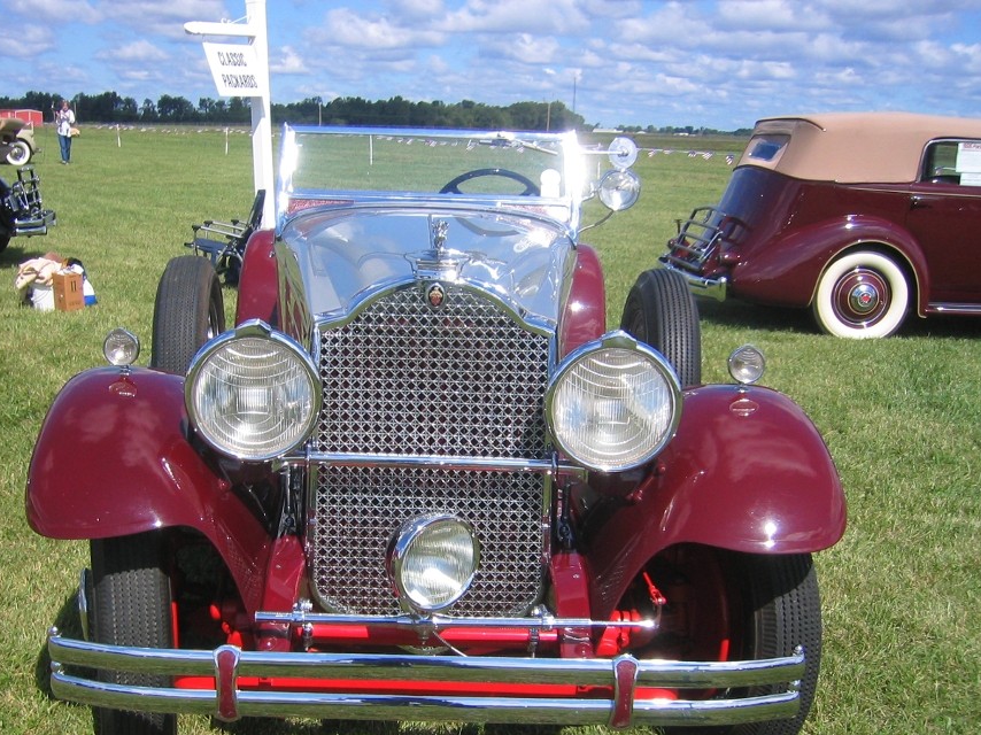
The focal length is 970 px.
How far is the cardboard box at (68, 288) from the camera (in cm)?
785.9
